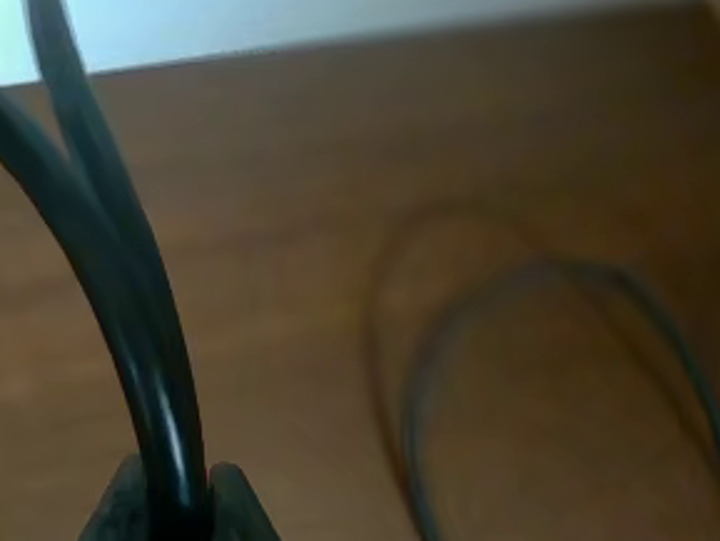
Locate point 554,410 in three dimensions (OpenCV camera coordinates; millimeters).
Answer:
(86, 63, 400)

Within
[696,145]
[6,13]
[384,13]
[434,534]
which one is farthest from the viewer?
[696,145]

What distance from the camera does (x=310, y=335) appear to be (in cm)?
37.2

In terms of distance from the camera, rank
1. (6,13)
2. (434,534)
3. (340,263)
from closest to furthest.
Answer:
(6,13) → (434,534) → (340,263)

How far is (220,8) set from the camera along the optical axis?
1.199 feet

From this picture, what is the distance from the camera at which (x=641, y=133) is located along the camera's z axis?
47.0 cm

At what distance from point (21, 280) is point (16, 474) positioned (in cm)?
8.2

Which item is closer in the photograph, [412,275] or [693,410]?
[412,275]

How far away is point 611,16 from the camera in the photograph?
1.615 ft

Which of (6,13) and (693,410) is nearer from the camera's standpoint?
(6,13)

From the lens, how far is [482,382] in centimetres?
39.3

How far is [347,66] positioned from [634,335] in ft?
0.632

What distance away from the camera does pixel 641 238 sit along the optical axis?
44.8 cm

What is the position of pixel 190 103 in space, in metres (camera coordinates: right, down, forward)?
(-0.083, -0.082, 0.389)

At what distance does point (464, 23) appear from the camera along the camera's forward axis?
0.458m

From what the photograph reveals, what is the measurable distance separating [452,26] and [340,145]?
105 mm

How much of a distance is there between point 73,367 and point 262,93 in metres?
0.166

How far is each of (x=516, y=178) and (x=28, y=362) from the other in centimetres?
25.8

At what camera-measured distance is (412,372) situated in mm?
383

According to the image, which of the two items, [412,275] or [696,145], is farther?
[696,145]

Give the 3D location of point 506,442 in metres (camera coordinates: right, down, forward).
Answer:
(0.063, 0.076, 0.387)

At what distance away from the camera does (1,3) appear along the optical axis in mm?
305

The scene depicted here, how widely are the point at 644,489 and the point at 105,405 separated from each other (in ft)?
0.800
